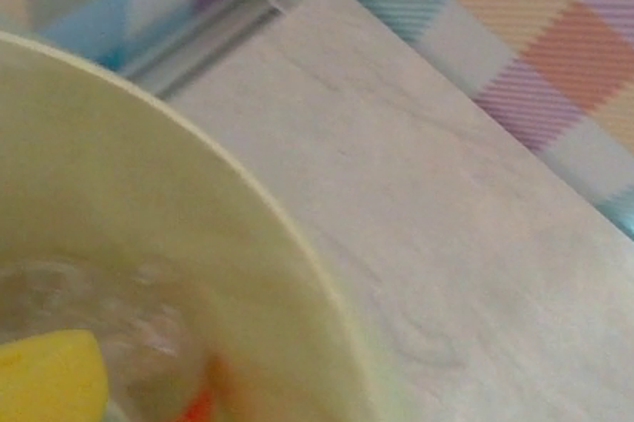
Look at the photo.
The bin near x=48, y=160: how far in front of the fingers, along the direction the hand points?
a: 6.9 inches b: 4.2 inches
Answer: b
is it lined up with the bin within 2 inches or not
a: No b: Yes
Answer: a
